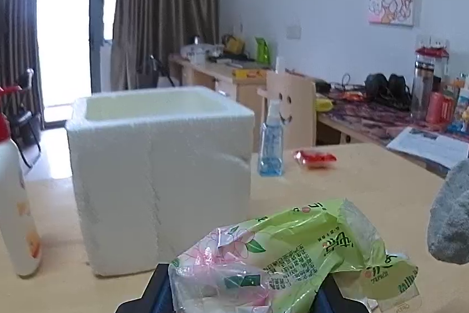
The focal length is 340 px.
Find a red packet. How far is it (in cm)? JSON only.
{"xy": [314, 158], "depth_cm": 62.8}
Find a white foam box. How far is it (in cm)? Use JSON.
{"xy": [161, 174], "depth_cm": 30.9}
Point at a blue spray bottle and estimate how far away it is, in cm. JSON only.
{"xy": [271, 141], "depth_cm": 57.6}
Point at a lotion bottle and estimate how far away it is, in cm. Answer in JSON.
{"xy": [8, 185], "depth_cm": 27.9}
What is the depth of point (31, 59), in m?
2.968
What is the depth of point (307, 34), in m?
2.026
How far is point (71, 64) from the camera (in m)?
3.281
